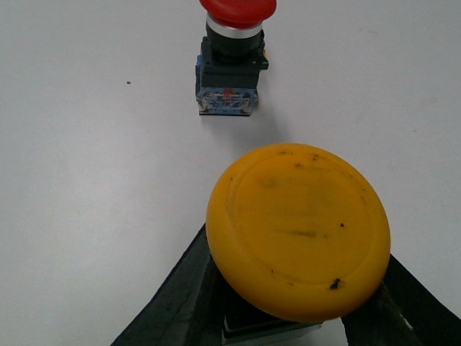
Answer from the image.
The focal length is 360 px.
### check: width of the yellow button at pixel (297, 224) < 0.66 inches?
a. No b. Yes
a. No

